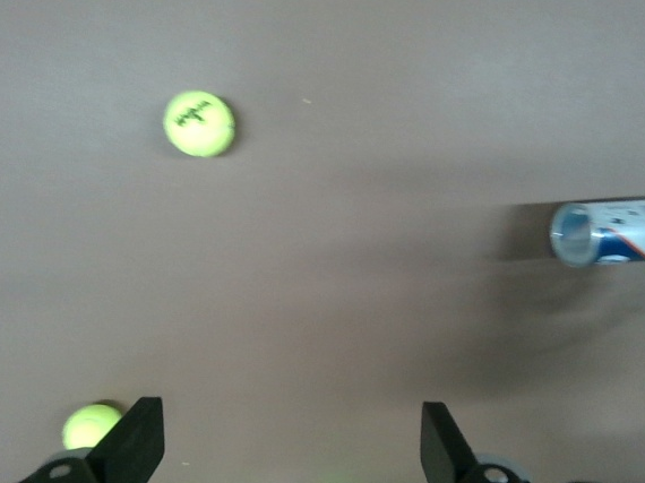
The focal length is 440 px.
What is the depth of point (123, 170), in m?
0.51
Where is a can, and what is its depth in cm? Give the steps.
Location: (617, 231)
Endpoints: (613, 201), (616, 263)
Apparent span = sqrt((616 - 613)^2 + (263 - 201)^2) = 62 px
True span: about 7.6 cm
Distance = focal length * true span / apparent span = 440 * 7.6 / 62 = 53.9 cm
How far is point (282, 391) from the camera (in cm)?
61.3
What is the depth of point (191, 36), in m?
0.48
